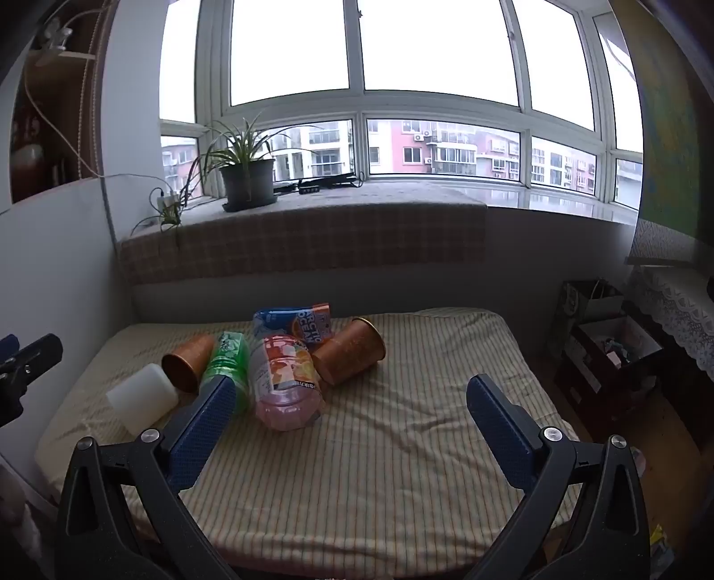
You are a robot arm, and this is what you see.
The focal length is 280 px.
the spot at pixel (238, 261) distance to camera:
22.4 in
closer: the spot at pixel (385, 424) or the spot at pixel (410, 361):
the spot at pixel (385, 424)
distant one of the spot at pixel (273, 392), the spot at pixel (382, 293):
the spot at pixel (382, 293)
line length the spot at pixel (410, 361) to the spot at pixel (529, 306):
18.3 in
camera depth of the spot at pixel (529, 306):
24.8 in
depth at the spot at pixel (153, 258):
21.9 in
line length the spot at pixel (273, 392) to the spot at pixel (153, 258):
21.6 in
